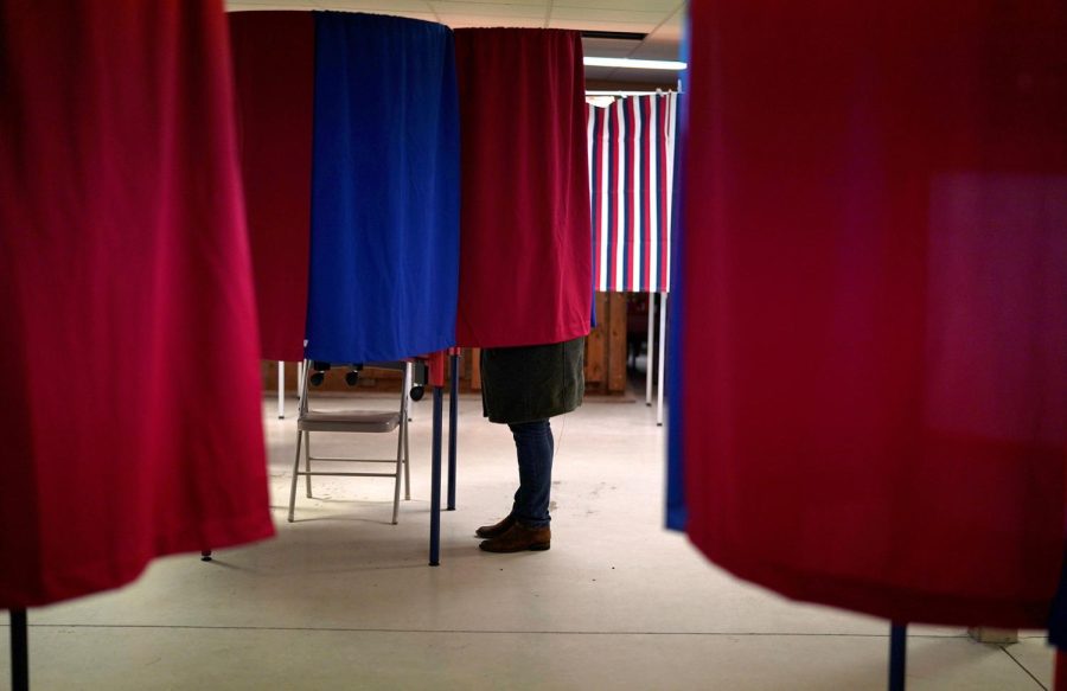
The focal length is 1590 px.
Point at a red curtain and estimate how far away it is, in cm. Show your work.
Pixel: (276, 166)
Endpoints: (272, 12), (283, 358)
Apparent span = sqrt((283 - 272)^2 + (358 - 12)^2) = 346 px
Actual span: about 108.6 cm
Depth = focal length * actual span / apparent span = 1590 * 108.6 / 346 = 499.1 cm
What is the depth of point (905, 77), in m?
3.27
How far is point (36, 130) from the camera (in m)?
3.33
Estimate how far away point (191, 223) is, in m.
3.50
